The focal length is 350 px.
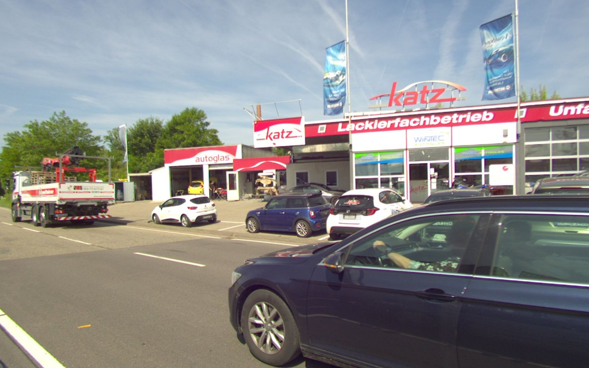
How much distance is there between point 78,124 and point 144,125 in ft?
38.5

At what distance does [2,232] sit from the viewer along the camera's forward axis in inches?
584

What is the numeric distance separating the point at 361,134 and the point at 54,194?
1509cm

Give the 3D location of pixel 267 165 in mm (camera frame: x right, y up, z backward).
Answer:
(-2194, 1425, -28429)

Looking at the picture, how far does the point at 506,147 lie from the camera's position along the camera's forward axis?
56.4 feet

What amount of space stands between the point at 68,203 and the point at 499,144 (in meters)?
19.6

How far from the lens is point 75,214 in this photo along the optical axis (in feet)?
49.2

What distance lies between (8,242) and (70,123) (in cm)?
4442

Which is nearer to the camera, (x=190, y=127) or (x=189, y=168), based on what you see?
(x=189, y=168)

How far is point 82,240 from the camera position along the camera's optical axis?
12019 millimetres

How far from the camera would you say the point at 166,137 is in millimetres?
45114

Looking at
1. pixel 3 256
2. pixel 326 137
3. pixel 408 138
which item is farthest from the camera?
pixel 326 137

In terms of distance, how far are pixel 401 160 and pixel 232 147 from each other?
16.9 meters

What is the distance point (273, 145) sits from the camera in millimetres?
19917

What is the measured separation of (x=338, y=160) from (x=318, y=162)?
5.07 feet

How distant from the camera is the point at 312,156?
27.5m

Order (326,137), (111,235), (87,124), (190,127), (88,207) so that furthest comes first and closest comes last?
(87,124)
(190,127)
(326,137)
(88,207)
(111,235)

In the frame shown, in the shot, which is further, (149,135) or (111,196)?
(149,135)

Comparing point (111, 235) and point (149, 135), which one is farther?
point (149, 135)

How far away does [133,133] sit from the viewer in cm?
4370

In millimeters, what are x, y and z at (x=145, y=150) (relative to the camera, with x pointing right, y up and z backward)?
(-19329, 4285, -44456)

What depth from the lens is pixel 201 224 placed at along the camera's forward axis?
17.1 metres

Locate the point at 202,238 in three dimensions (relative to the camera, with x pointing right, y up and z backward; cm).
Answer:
(-331, -190, -1241)
